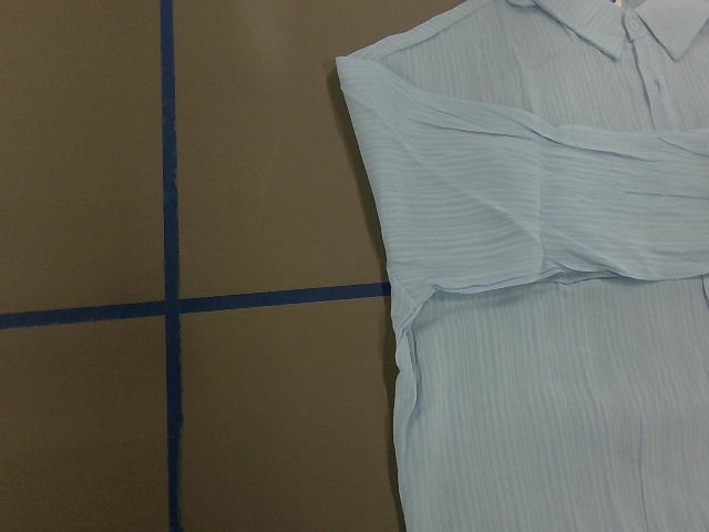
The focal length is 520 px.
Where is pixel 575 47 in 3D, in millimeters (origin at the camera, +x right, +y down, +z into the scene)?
(198, -200, 463)

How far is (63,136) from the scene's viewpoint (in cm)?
37.0

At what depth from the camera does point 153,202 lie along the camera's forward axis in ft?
1.195

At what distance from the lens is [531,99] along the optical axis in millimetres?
438

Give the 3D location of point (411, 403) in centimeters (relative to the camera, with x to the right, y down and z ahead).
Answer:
(3.8, 9.0, 34.4)

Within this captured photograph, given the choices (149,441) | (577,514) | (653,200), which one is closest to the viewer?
(149,441)

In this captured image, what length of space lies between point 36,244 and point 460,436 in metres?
0.311

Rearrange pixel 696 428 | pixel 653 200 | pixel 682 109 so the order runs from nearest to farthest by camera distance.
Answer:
1. pixel 696 428
2. pixel 653 200
3. pixel 682 109

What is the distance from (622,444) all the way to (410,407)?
153 mm

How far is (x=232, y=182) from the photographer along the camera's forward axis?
37.7cm

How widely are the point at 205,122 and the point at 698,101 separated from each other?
43.2 cm

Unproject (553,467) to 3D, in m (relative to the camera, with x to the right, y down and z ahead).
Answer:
(0.134, 0.134, 0.347)

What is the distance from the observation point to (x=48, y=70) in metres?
0.384

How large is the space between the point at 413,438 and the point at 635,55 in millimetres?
398

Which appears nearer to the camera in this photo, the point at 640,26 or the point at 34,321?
the point at 34,321

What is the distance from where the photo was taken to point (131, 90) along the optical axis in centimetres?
38.8

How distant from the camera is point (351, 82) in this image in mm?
414

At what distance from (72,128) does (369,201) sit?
222mm

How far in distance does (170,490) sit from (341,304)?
0.520ft

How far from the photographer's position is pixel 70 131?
372 millimetres

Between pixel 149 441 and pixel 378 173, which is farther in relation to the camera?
pixel 378 173

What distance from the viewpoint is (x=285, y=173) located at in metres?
0.386
